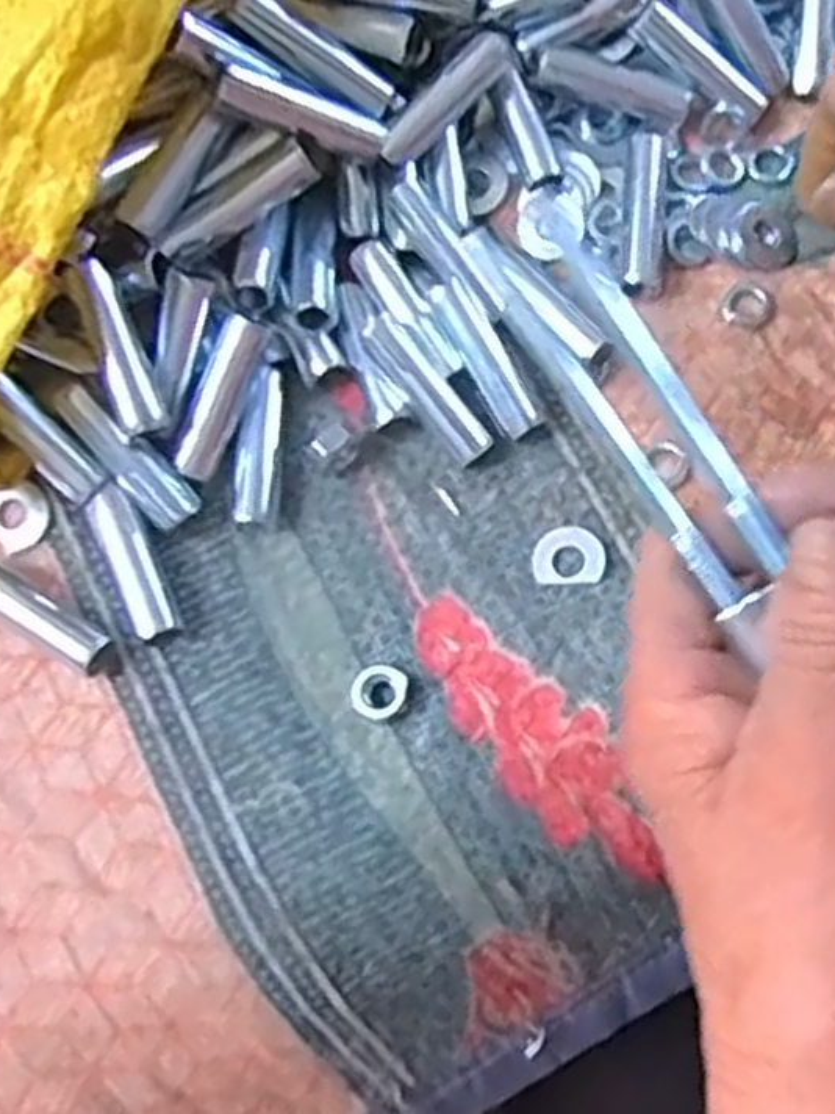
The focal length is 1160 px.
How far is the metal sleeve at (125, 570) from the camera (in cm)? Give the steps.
Opposite edges: (101, 487), (163, 635)
Actual size ≈ 4.0 cm
Apparent size = sqrt((163 - 101)^2 + (635 - 487)^2) = 160 px
Distance = focal length * actual size / apparent size = 1160 * 4.0 / 160 = 29.0 cm
